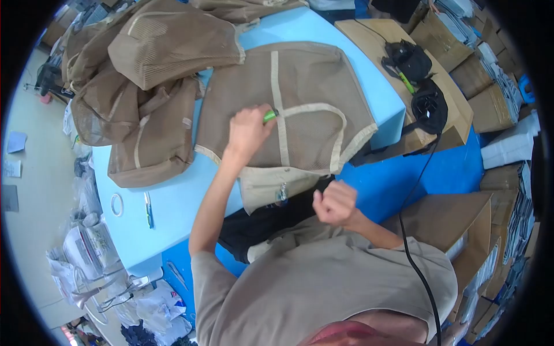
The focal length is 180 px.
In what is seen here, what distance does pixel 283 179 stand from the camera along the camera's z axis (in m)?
0.431

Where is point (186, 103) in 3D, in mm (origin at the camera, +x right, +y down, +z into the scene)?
(-244, -201, 420)

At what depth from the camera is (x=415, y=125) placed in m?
0.445

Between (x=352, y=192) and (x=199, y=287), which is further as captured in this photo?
(x=352, y=192)

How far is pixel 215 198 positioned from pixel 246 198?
110 millimetres

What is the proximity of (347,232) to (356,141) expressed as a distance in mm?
301

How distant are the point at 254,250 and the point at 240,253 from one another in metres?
0.069

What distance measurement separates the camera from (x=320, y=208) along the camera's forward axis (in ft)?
1.162

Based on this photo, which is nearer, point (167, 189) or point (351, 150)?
point (351, 150)

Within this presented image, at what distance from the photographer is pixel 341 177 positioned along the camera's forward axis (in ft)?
3.878

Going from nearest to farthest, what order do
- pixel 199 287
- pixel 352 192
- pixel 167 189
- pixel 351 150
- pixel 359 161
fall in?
pixel 199 287, pixel 352 192, pixel 351 150, pixel 167 189, pixel 359 161

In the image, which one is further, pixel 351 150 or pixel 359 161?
pixel 359 161

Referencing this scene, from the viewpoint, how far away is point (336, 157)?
15.10 inches

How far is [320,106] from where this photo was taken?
1.377 ft

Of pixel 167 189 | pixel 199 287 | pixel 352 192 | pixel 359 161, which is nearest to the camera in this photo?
pixel 199 287

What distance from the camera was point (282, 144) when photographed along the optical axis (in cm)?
44.0

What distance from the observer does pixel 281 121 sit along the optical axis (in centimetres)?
44.0

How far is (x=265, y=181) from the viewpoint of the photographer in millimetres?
427

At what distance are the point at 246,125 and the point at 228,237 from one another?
0.427 m

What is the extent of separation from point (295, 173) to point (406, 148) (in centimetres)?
46.7

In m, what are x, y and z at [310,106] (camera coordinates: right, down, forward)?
(0.091, -0.174, 0.415)

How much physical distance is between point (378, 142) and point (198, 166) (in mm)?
702

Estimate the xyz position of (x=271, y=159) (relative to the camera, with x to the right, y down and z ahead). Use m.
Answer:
(-0.007, -0.040, 0.441)
